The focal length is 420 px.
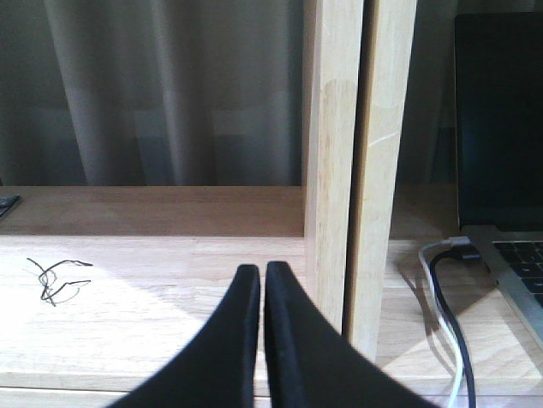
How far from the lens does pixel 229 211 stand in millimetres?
510

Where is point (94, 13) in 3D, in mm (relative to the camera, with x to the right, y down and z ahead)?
(-229, -247, 539)

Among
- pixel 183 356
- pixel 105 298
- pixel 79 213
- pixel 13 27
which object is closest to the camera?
pixel 183 356

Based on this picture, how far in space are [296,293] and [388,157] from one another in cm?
14.7

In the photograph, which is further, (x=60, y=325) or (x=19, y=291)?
(x=19, y=291)

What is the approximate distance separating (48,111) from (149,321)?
42.6cm

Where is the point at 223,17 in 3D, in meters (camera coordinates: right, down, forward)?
(-0.062, -0.242, 0.542)

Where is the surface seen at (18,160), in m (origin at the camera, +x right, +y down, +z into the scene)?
(-0.393, -0.067, 0.655)

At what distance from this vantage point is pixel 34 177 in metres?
0.664

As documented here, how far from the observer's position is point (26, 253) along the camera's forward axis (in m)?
0.440

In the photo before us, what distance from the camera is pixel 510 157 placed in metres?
0.441

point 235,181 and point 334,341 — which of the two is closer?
point 334,341

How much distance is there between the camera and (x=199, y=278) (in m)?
0.396

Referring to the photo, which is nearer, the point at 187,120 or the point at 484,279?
the point at 484,279

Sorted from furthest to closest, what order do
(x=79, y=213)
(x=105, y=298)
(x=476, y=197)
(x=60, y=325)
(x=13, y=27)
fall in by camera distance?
(x=13, y=27), (x=79, y=213), (x=476, y=197), (x=105, y=298), (x=60, y=325)

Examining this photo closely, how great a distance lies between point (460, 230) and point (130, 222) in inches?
14.20

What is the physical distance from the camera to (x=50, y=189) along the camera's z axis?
58.0 cm

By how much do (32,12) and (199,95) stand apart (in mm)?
245

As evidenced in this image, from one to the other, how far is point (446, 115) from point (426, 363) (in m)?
0.364

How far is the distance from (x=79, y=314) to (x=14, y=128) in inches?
16.33

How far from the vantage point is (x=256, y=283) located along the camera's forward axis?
10.3 cm

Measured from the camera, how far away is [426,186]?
0.557 metres

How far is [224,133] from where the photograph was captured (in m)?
0.621
